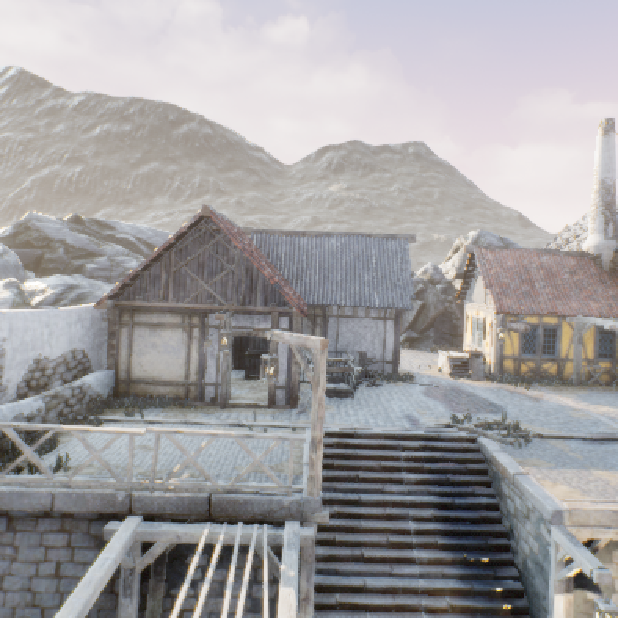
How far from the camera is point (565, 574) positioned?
30.8 ft

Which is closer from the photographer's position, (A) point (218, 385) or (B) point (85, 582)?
(B) point (85, 582)

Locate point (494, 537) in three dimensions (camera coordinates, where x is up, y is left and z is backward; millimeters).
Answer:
(-5197, -4303, -12001)

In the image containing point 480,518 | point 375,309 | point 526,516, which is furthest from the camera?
point 375,309

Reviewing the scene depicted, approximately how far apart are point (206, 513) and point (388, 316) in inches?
507

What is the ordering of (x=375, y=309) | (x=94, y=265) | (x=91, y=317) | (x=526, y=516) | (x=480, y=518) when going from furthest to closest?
(x=94, y=265), (x=375, y=309), (x=91, y=317), (x=480, y=518), (x=526, y=516)

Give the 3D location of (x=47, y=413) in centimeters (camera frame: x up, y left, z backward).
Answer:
(-251, 643, -1290)

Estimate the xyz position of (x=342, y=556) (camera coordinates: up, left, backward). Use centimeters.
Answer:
(-532, -76, -1150)

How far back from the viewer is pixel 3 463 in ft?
35.5

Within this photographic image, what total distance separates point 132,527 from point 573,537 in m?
7.79

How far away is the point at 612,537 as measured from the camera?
32.1 feet

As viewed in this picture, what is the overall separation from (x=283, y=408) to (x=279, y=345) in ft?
6.30

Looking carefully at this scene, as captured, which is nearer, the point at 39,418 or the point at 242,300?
the point at 39,418

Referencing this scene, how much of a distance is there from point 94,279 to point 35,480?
21.7 m

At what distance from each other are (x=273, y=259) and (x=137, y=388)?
8154 mm

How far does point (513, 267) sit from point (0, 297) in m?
20.2

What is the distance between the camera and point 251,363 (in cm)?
1981

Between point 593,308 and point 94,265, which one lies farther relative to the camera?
point 94,265

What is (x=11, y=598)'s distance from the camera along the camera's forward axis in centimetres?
983

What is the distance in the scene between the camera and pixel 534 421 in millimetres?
15658

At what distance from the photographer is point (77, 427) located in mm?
9737

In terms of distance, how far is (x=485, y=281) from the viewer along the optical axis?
21.8m

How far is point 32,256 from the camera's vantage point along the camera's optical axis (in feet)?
99.8
